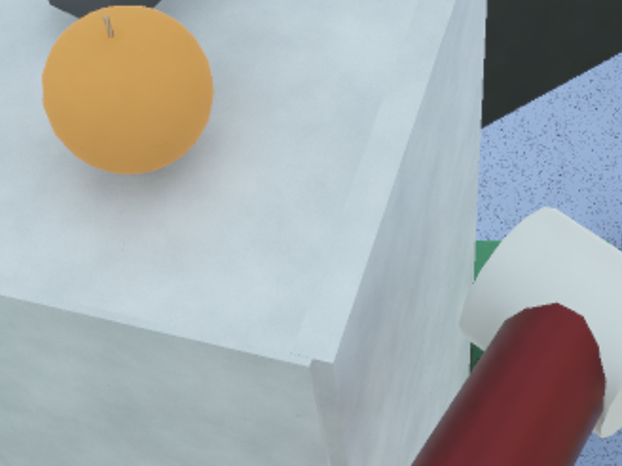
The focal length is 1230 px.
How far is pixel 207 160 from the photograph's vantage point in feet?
1.737

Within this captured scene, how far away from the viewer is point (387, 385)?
60.9cm

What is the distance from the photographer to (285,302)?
48.5 cm

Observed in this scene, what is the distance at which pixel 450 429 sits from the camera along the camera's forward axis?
18.80 inches

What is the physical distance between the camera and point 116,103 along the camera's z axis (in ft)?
1.572

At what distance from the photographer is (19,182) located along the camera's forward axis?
1.742ft
